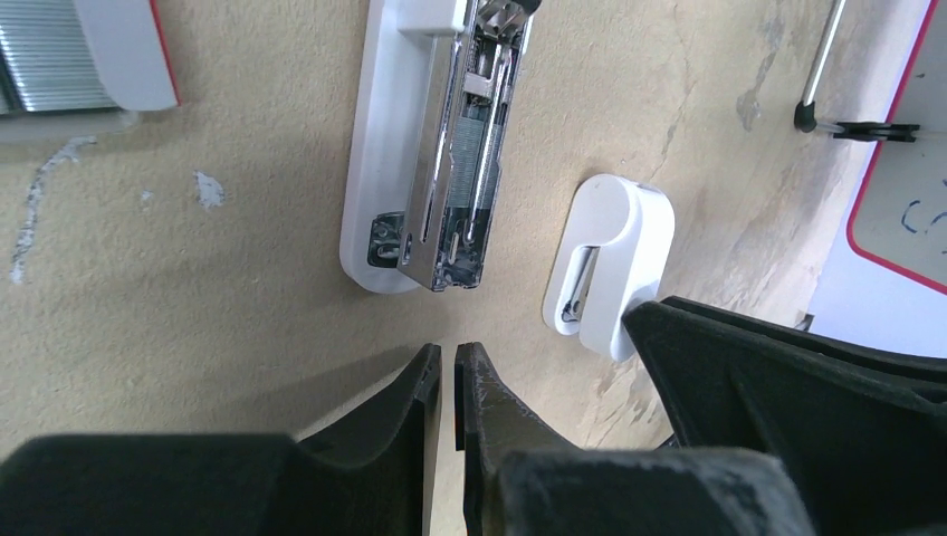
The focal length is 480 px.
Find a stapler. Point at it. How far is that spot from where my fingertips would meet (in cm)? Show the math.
Where the fingertips would meet: at (455, 354), depth ≈ 14.8 cm
Stapler: at (445, 45), depth ≈ 9.6 cm
Ahead = object depth - fingertip depth = 9.6 - 14.8 = -5.2 cm
Right of the fingertips ≈ 0.1 cm
Down from the fingertips ≈ -7.0 cm
Distance = √(ahead² + right² + down²) = √((-5.2)² + 0.1² + (-7.0)²) = 8.7 cm
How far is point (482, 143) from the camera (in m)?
0.106
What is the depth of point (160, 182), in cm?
9.1
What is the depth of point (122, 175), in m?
0.087
